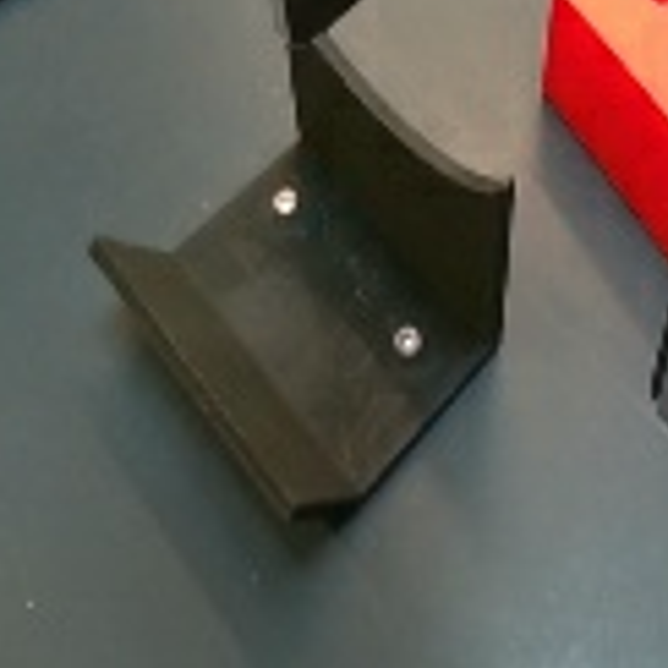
- Is distance camera to the spot at pixel (506, 418) smaller than 18 in? (yes/no)
- Yes.
- What's the as-the-crow-flies distance from the spot at pixel (506, 418) to the spot at pixel (402, 238), in inches? A rough figure will do.
- Approximately 3 in.
- i need the depth for the spot at pixel (358, 281)
[inches] A rough figure will do.
- Approximately 14 in.
